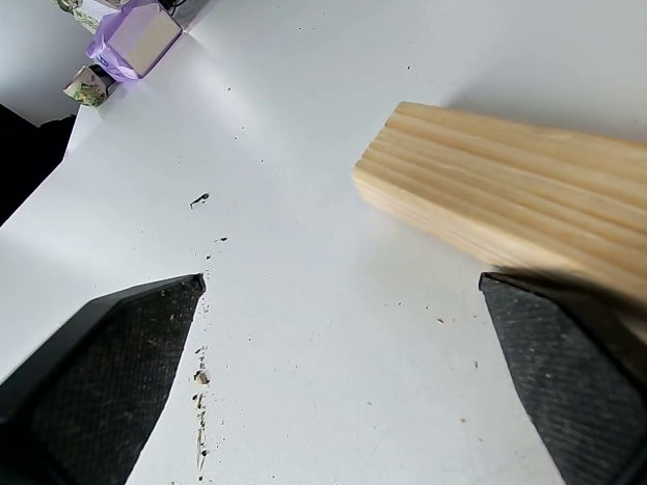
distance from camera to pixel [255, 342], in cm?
Approximately 12.7 centimetres.
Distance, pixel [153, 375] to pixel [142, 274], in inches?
Approximately 5.8 inches.
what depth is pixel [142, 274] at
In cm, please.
Approximately 19.9 centimetres.
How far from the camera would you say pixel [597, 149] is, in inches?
Approximately 3.2 inches.
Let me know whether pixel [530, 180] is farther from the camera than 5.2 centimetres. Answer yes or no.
Yes.
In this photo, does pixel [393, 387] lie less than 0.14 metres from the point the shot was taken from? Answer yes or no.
Yes.
